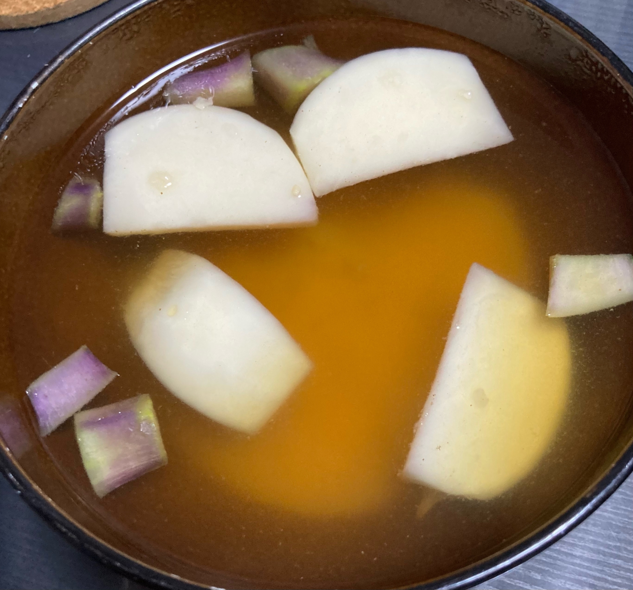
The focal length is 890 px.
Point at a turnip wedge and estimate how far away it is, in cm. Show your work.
Location: (492, 391)
Opposite edges: (462, 493), (523, 290)
Span in the image = √((523 − 462)² + (493 − 290)²) = 212 px
Real span ≈ 4.0 cm
Depth = focal length × real span / span in the image = 890 × 4.0 / 212 = 16.8 cm
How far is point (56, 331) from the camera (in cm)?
17.5
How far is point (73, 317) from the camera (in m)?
0.175
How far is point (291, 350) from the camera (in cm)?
17.1
